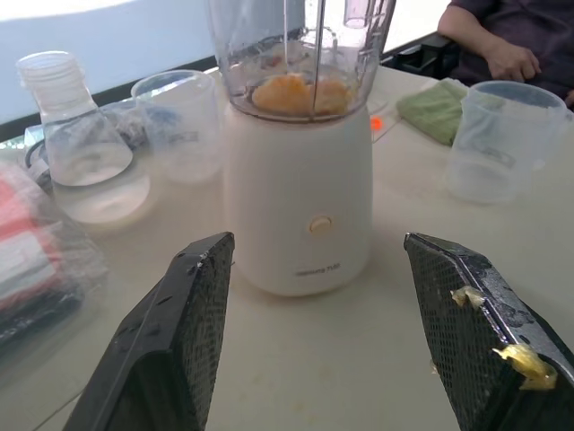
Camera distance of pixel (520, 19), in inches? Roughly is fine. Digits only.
36
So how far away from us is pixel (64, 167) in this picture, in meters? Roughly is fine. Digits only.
0.36
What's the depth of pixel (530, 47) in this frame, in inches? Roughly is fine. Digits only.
35
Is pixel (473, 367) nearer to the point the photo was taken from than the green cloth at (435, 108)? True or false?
true
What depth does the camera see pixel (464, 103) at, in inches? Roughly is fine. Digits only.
15
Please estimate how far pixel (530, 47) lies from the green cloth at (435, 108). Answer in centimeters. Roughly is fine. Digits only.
60
